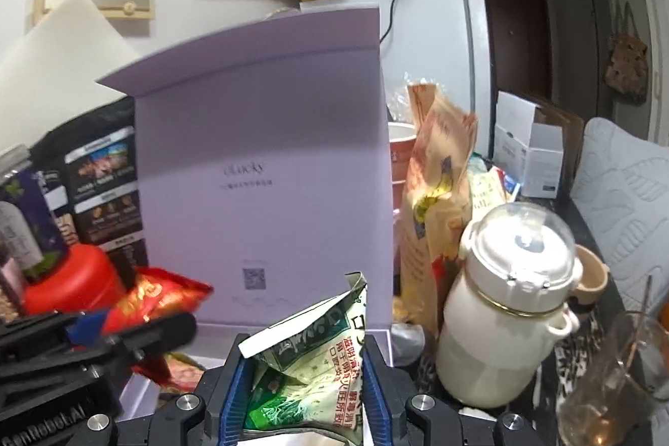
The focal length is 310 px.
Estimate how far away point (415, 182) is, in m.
0.23
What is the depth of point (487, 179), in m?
0.43
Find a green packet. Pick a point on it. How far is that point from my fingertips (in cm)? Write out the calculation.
Where the fingertips would meet: pixel (308, 345), depth ≈ 12.9 cm
Green packet: pixel (307, 379), depth ≈ 9.7 cm
Ahead = object depth - fingertip depth = 9.7 - 12.9 = -3.2 cm
Right of the fingertips ≈ 0.0 cm
Down from the fingertips ≈ 0.2 cm
Straight-line distance = √(ahead² + right² + down²) = √((-3.2)² + 0.0² + 0.2²) = 3.2 cm
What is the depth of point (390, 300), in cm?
23.6
